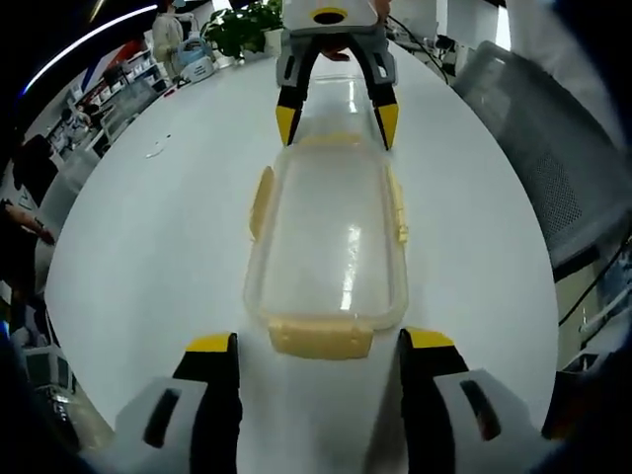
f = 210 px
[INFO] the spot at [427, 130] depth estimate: 0.219 metres
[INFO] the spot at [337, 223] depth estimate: 0.163 metres
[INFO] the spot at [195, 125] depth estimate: 0.299 metres
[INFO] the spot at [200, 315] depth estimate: 0.138 metres
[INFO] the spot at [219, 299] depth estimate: 0.143 metres
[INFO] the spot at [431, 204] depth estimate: 0.165 metres
